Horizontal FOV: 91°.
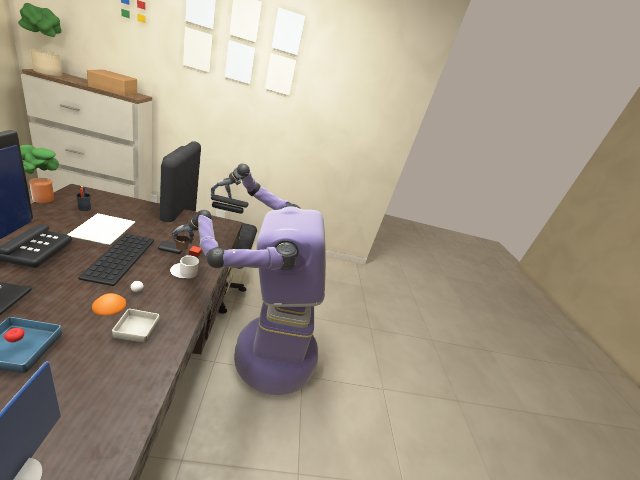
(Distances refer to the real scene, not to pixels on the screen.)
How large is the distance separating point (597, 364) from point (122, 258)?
433.4cm

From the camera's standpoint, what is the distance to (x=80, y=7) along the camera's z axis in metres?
2.495

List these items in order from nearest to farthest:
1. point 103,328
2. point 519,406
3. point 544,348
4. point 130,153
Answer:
point 103,328, point 519,406, point 130,153, point 544,348

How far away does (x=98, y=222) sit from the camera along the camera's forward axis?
1842 mm

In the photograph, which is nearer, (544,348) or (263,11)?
(263,11)

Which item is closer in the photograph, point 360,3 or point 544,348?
point 360,3

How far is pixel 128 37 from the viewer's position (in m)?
2.598

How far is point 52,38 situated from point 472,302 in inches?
185.47

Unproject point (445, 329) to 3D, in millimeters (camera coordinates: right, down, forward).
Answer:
(1217, 868, 3073)

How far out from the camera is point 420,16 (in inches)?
100.80

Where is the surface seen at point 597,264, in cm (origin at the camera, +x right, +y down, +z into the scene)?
(326.7, 28.8, 373.2)

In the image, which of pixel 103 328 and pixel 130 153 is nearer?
pixel 103 328

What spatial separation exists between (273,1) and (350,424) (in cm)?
312.9

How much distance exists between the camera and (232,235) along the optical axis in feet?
6.947

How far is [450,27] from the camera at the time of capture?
2.600m

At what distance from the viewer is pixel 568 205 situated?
14.050 feet

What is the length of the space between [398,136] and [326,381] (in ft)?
7.368

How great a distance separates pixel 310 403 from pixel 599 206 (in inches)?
164.58

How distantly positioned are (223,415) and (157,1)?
3.043 m

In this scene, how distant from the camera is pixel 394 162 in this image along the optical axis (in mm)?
3143

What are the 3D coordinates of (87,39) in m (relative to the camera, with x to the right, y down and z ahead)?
(-1.907, -1.644, 2.600)

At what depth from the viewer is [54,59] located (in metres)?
2.490

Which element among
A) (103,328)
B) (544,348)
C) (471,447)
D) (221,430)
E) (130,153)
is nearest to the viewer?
(103,328)
